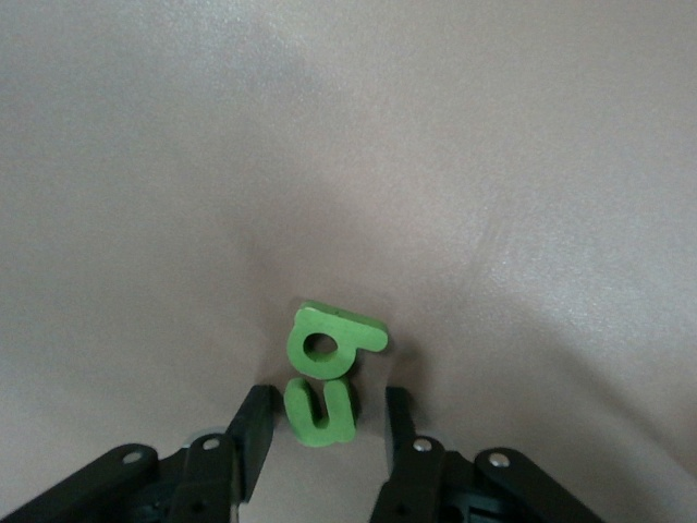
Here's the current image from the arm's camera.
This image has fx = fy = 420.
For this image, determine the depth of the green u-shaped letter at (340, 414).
14.8cm

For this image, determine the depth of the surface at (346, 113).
13.9cm

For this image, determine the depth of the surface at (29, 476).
16.4cm

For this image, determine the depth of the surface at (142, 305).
15.1cm

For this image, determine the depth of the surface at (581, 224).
14.2cm

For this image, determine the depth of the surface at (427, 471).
10.4cm

